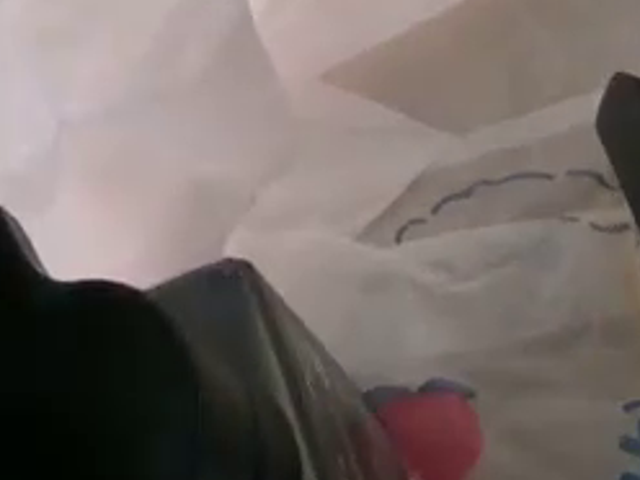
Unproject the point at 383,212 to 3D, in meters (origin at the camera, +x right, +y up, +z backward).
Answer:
(0.015, 0.007, -0.221)

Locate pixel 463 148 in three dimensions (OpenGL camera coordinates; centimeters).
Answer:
(3.5, 2.4, -21.7)

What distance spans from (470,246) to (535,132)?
0.105 feet

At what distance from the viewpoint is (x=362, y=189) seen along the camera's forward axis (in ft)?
0.72

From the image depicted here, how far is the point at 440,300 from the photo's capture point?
20.6 centimetres

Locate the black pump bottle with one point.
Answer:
(122, 452)

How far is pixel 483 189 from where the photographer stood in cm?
21.9

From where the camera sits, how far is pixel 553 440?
190mm

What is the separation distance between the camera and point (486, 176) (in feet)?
0.72

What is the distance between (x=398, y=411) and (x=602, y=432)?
4.1 cm

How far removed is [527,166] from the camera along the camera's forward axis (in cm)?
21.7

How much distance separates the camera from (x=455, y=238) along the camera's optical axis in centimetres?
21.3

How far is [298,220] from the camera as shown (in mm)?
218
